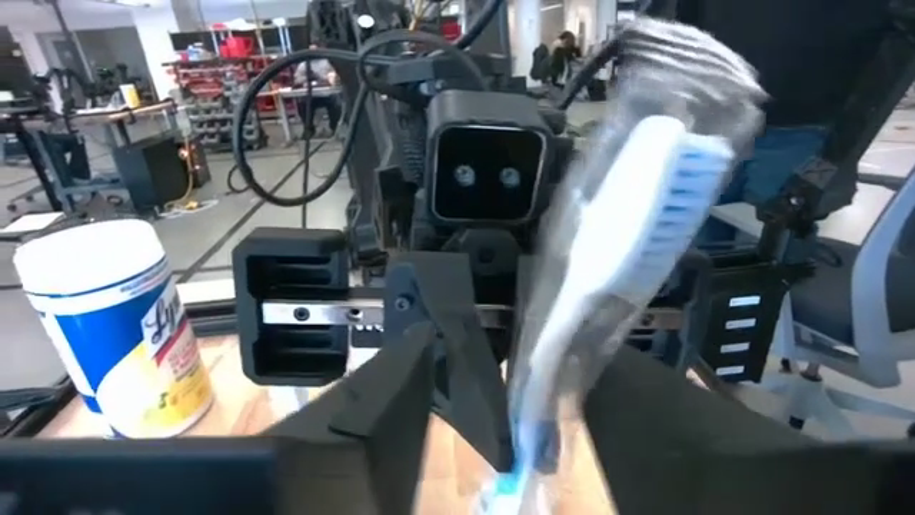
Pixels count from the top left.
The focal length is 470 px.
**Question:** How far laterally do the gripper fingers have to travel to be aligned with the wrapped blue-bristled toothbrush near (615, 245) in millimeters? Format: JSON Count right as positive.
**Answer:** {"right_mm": 15}

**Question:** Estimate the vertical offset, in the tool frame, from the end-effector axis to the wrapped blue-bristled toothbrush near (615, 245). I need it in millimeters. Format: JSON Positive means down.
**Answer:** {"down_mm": -32}

